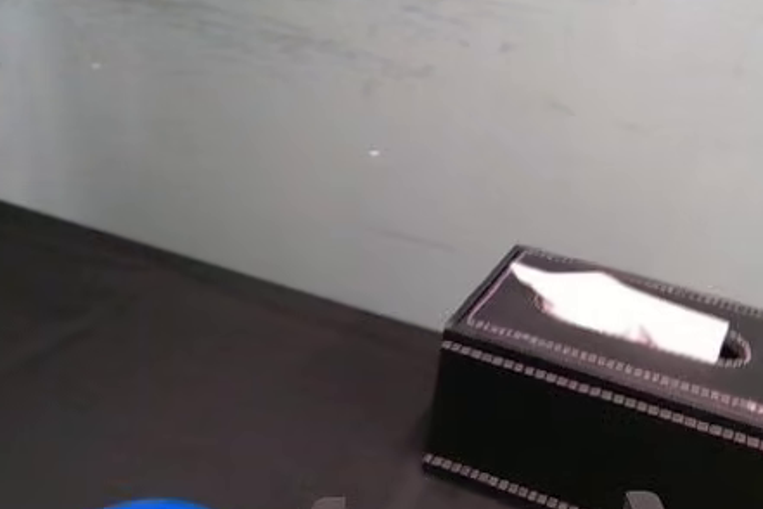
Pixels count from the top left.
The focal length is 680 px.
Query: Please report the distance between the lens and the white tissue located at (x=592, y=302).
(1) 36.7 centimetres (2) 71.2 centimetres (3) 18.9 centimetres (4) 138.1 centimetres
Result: 1
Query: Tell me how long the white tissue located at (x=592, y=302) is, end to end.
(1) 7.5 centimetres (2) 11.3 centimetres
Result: 2
